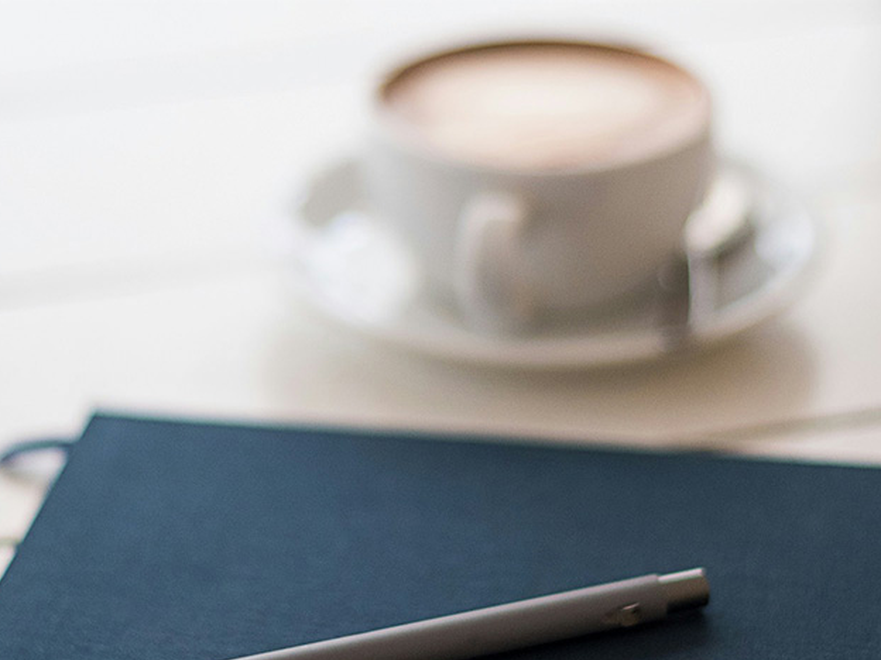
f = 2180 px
How much farther off is the cup handle near x=492, y=263 than the pen near x=412, y=645?
Answer:
0.094 m
What's the spatial distance between the pen near x=412, y=645 and point x=230, y=284?
Answer:
0.218 m
Measure the straight-line distance from the white saucer near x=662, y=325 to the coffee foam near x=547, y=105.
Answer:
0.073 m
